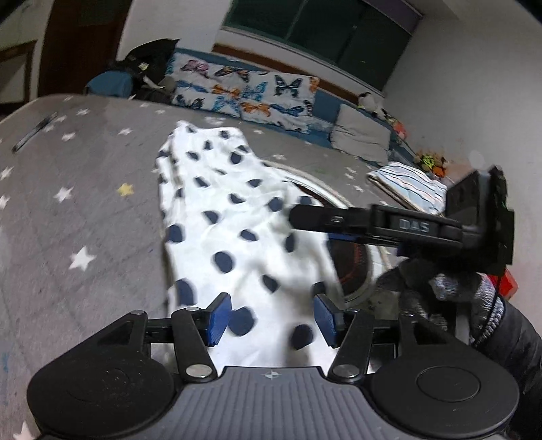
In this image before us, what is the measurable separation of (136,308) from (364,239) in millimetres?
177

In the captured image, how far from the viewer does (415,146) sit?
213.1cm

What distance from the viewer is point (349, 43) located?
212.2 centimetres

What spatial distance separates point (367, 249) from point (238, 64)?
178.5 cm

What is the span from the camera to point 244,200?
28.7cm

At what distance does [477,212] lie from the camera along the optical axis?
15.4 cm

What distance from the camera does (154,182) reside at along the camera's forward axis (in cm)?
27.0

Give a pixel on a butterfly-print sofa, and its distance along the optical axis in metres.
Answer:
[247,91], 1.601 metres

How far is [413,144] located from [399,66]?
1140mm

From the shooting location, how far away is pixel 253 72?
1.550 m

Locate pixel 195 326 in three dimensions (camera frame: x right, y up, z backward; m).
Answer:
(-0.029, -0.033, -0.086)

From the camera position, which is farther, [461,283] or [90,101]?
[90,101]

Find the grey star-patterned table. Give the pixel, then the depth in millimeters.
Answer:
(85, 210), 199 millimeters

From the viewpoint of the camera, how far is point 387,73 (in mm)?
2395

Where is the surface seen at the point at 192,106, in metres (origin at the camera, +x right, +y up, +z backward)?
(-0.515, 0.838, -1.400)

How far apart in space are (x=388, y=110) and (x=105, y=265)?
10.359 feet

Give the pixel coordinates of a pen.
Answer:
(34, 130)

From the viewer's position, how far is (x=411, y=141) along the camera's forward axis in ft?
7.192

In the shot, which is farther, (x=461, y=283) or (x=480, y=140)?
(x=480, y=140)

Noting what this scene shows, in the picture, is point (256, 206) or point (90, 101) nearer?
point (256, 206)
